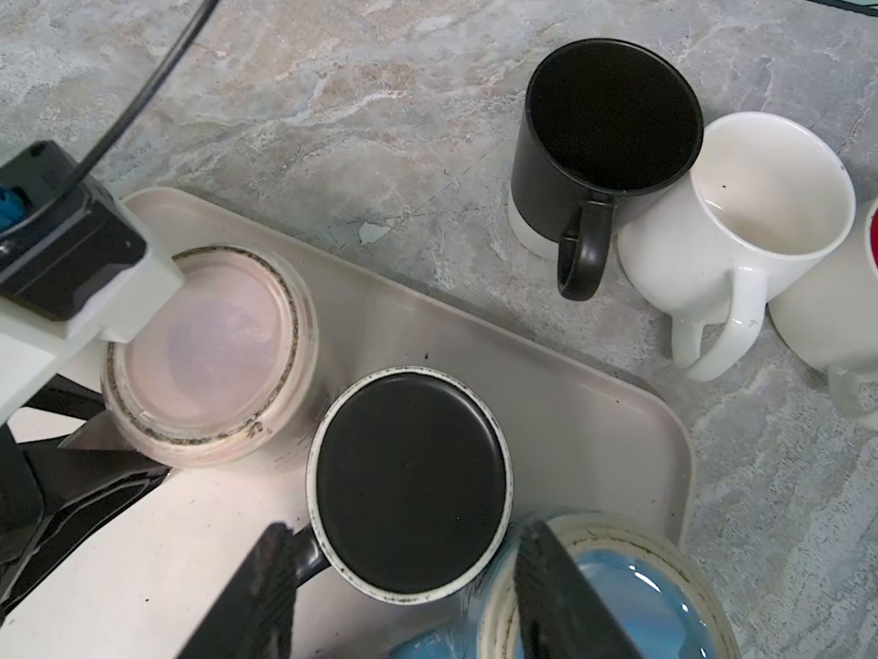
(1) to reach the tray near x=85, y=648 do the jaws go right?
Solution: Nope
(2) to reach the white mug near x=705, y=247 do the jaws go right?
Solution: Yep
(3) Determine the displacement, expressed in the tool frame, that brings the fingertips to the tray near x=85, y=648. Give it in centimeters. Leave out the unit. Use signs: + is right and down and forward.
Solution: -15.7, 18.5, 8.2
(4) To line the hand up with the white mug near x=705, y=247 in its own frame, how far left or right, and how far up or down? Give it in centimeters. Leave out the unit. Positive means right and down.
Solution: 16.0, 2.4
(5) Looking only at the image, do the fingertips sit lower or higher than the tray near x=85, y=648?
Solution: Higher
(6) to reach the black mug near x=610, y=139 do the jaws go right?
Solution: Yep
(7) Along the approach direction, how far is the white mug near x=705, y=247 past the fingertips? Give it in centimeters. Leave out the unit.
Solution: 18.0
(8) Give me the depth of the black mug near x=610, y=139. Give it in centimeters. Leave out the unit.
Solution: 31.2
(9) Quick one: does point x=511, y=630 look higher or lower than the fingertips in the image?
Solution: Lower
